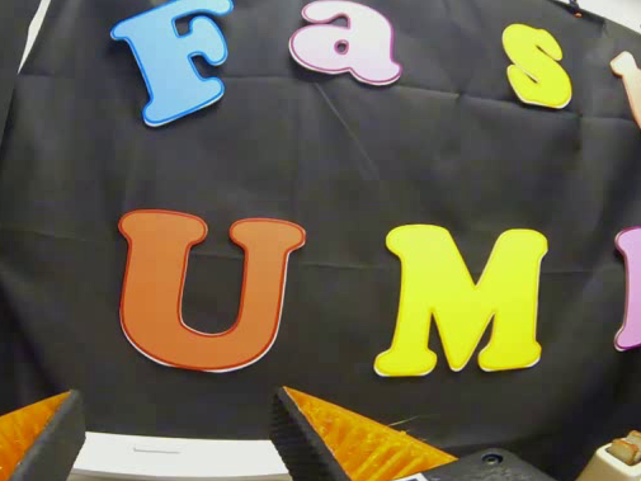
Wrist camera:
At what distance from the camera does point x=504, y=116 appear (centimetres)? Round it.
73 centimetres
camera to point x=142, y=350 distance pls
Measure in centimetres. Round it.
59 centimetres
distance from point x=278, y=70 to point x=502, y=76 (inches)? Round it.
19 inches
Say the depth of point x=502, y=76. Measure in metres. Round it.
0.74 metres
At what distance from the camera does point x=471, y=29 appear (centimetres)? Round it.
76 centimetres
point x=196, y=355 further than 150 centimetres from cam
no
